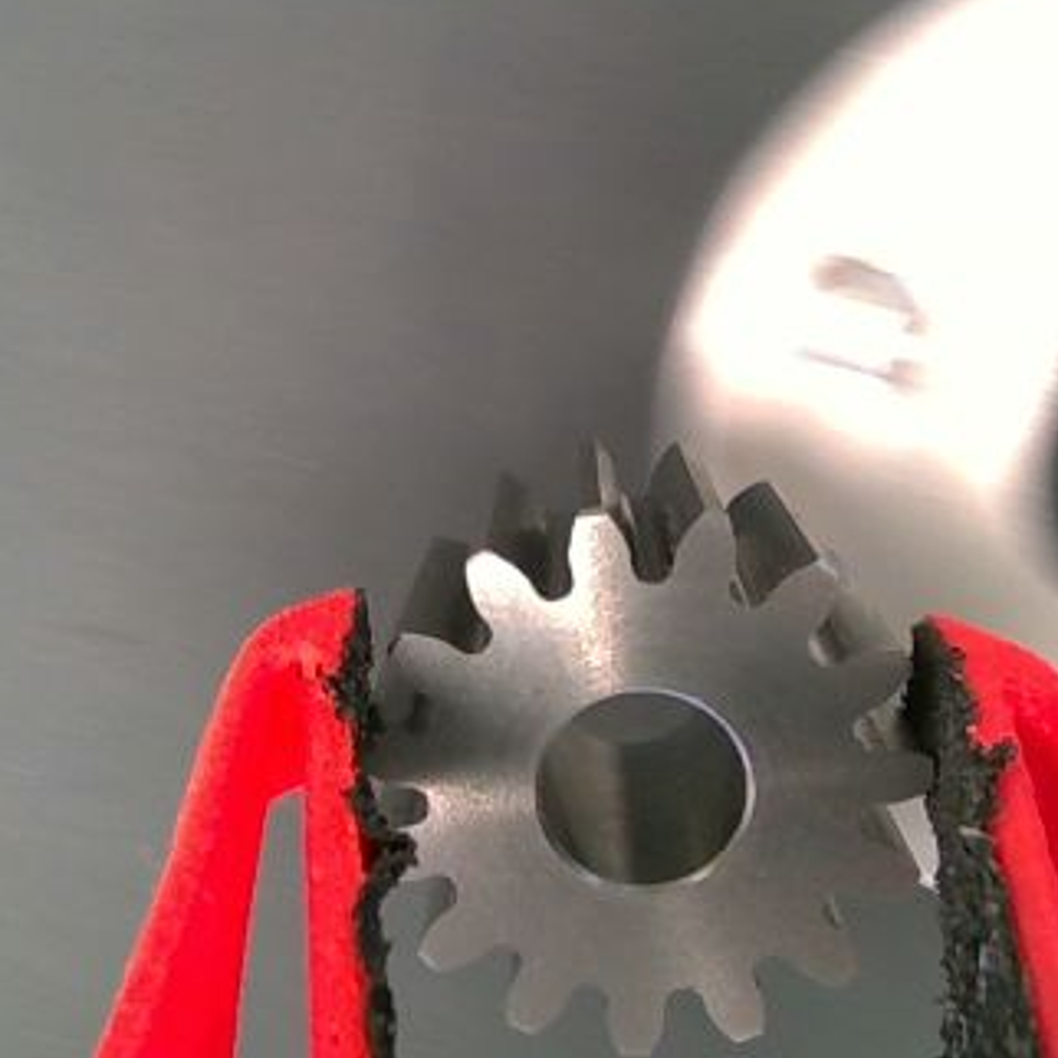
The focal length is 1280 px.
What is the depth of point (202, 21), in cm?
15.8
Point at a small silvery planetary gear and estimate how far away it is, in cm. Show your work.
Position in the image: (635, 694)
Opposite edges: (585, 497), (721, 1029)
Apparent span = sqrt((721 - 585)**2 + (1029 - 497)**2) = 549 px
Physical span ~ 3.9 cm
Depth = focal length * physical span / apparent span = 1280 * 3.9 / 549 = 9.1 cm
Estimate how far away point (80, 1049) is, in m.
0.18
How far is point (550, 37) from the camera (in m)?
0.16
